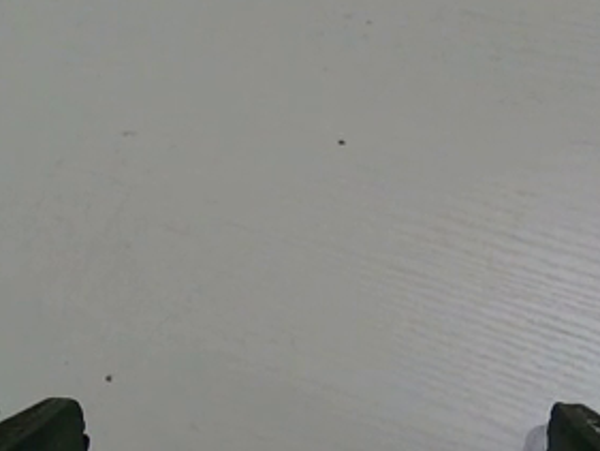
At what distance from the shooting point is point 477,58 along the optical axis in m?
0.301

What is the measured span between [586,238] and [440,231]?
0.047 metres

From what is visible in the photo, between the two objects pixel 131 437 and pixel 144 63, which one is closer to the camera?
pixel 131 437

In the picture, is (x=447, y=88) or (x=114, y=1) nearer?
(x=447, y=88)

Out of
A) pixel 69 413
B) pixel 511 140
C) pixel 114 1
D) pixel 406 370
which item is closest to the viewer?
pixel 69 413

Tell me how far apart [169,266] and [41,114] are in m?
0.088

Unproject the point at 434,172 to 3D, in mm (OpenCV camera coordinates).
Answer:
(46, -18, 289)

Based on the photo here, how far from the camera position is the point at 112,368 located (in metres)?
0.291

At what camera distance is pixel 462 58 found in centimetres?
30.2

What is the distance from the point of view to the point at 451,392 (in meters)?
0.259

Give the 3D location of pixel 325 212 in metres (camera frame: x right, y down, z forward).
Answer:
(0.009, -0.004, 0.293)

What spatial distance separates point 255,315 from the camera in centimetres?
28.5

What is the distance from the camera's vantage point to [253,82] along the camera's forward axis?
320 millimetres

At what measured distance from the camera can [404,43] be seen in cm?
31.0

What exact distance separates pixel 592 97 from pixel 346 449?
0.472 ft

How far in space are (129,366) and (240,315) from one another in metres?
0.043

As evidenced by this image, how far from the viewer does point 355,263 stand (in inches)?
11.15

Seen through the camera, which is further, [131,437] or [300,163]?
[300,163]

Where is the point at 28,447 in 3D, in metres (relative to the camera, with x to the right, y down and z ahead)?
(-0.041, 0.034, 0.126)

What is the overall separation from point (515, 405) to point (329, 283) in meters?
0.073

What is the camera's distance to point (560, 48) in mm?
294

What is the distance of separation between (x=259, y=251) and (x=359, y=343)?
49 millimetres

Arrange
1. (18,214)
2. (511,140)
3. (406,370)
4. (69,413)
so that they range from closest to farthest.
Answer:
(69,413) < (406,370) < (511,140) < (18,214)
